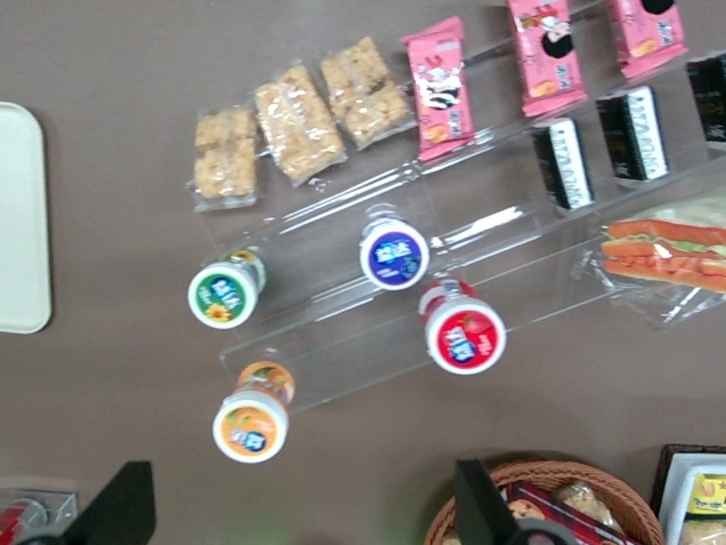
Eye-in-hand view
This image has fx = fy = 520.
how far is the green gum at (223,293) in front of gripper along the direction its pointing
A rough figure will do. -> 0.28 meters.
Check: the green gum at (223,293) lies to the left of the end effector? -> Yes.
